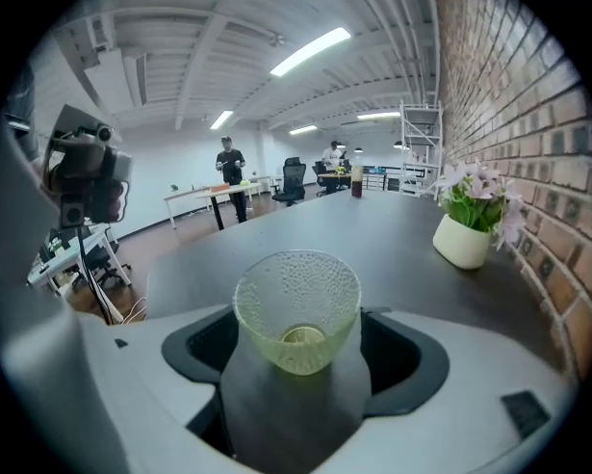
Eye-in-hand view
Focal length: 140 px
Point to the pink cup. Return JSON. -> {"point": null}
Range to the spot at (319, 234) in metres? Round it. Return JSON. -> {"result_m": 0.4}
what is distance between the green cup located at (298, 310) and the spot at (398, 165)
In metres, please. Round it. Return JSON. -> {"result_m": 6.3}
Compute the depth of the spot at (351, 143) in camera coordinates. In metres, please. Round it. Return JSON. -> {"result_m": 4.9}
